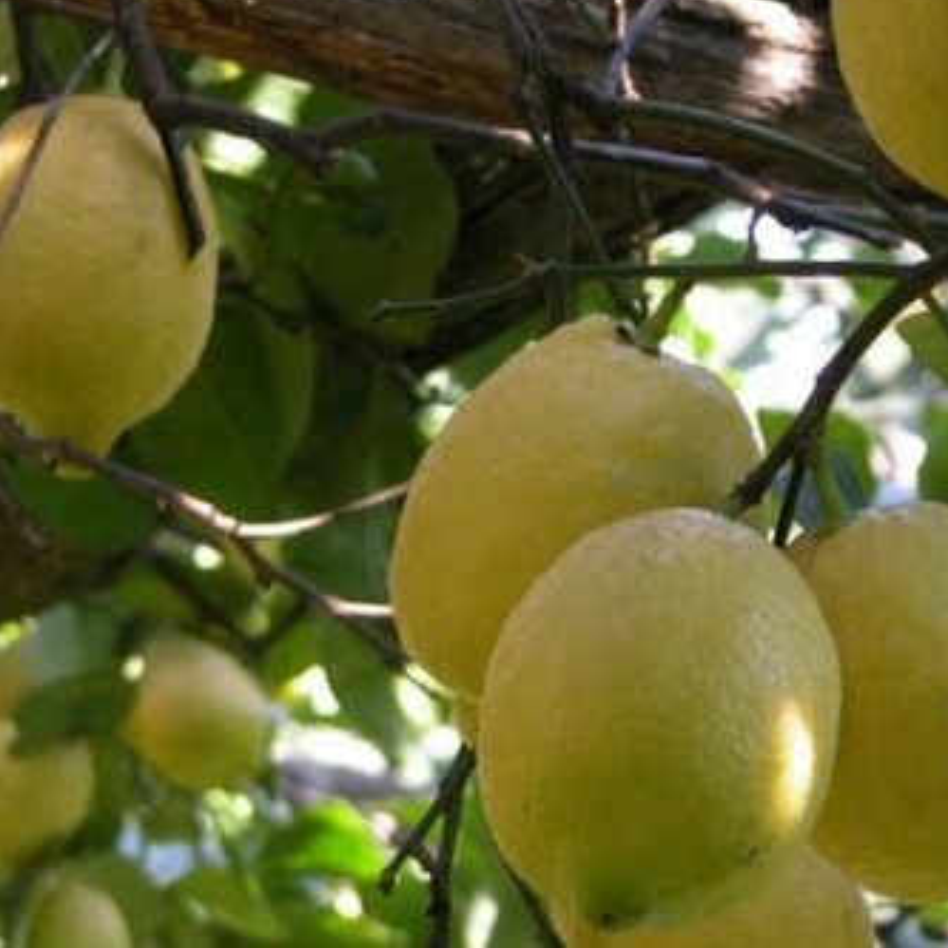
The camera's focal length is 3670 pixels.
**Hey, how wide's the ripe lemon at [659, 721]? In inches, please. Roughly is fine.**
Around 3 inches across.

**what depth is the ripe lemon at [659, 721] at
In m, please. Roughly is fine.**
It's roughly 0.80 metres from the lens.

